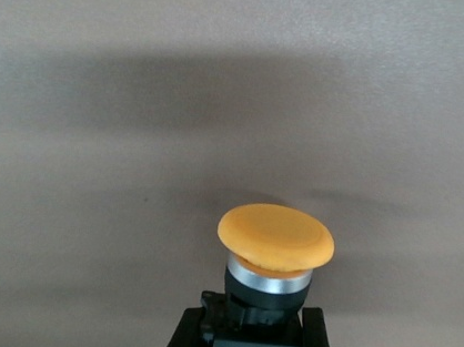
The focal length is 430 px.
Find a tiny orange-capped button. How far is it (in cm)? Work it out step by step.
Pixel: (276, 238)
Opposite edges: (219, 224), (333, 252)
Size in pixels = √((333 - 219)² + (252 - 224)²) = 117 px
Physical size ≈ 3.9 cm
Depth = focal length · physical size / size in pixels = 430 · 3.9 / 117 = 14.3 cm
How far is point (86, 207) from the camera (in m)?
0.180
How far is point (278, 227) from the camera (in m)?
0.146
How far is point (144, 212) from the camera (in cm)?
18.0
